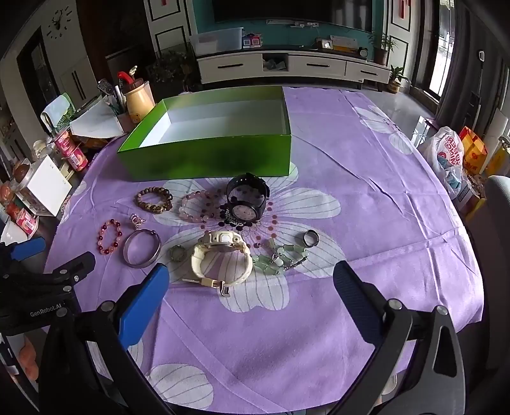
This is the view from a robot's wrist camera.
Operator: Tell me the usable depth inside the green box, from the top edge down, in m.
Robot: around 0.070 m
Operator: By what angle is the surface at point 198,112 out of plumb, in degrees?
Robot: around 1 deg
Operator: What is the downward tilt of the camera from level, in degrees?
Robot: around 53 deg
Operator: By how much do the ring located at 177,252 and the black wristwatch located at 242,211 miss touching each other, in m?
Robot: around 0.071 m
